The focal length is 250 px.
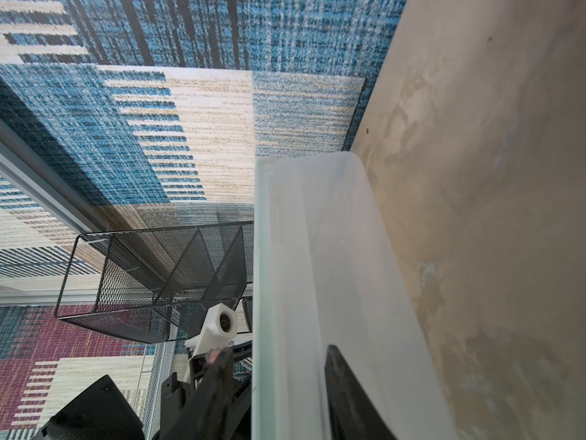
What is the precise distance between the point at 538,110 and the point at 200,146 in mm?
305

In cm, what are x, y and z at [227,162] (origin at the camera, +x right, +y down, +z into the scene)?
(-9.2, -7.4, 33.9)

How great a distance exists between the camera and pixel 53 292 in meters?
0.69

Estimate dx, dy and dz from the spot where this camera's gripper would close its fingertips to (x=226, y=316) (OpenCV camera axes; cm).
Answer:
(-5.6, 3.2, 12.8)

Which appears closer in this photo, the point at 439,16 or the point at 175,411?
the point at 439,16

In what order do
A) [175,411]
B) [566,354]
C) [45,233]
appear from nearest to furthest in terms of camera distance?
[566,354] < [175,411] < [45,233]

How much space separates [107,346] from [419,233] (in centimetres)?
86.2

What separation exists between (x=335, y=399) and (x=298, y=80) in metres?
0.25

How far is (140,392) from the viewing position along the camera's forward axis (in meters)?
0.63

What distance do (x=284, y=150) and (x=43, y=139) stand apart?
291 mm

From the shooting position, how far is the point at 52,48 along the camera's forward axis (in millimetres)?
203

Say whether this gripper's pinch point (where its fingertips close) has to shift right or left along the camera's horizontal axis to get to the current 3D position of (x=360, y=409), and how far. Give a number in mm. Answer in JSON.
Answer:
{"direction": "right", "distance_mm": 23}

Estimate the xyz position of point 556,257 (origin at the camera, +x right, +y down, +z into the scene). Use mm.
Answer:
(83, 11, 84)

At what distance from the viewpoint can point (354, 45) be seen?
22.2cm

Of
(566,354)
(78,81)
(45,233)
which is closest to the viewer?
(566,354)

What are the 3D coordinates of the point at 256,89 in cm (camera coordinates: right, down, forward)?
(-3.9, -12.5, 25.2)

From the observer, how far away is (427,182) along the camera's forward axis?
0.468 ft

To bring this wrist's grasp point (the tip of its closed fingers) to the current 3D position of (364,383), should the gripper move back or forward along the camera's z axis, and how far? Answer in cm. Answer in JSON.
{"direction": "forward", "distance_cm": 2.6}

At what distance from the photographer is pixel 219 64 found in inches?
9.03

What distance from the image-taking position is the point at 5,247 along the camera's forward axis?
45.5 cm

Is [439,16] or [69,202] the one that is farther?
[69,202]

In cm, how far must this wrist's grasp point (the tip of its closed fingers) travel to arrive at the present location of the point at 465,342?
8.8

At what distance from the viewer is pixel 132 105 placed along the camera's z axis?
25.6 cm

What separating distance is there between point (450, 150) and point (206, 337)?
0.698 feet

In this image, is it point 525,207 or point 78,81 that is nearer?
point 525,207

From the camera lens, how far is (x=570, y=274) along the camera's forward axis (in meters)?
0.08

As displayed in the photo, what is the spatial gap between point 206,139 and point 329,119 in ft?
0.50
